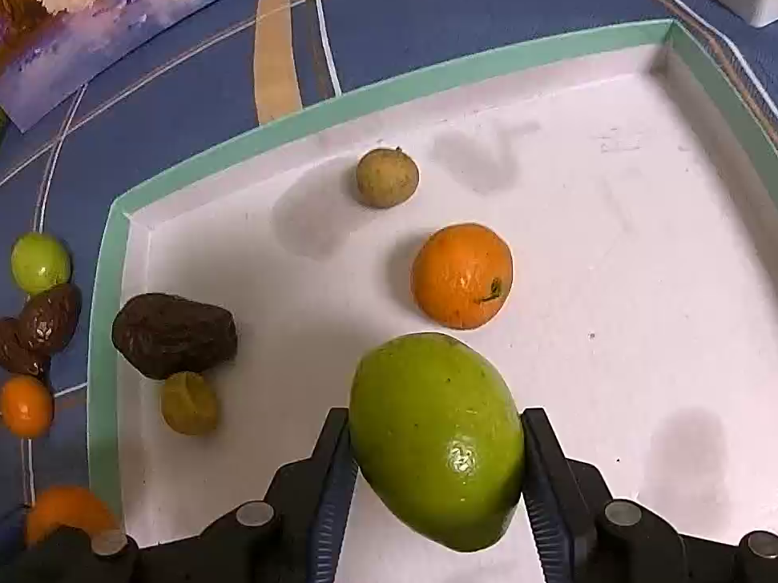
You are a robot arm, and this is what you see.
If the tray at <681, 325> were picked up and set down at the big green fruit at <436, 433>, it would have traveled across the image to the left.
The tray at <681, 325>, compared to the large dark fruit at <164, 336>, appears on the right side in the image.
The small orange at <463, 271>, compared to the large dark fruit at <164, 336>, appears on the right side in the image.
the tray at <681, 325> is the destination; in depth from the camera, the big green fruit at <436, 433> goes farther
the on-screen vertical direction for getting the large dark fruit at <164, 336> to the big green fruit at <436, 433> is down
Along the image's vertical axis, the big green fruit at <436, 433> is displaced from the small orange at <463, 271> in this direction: down.
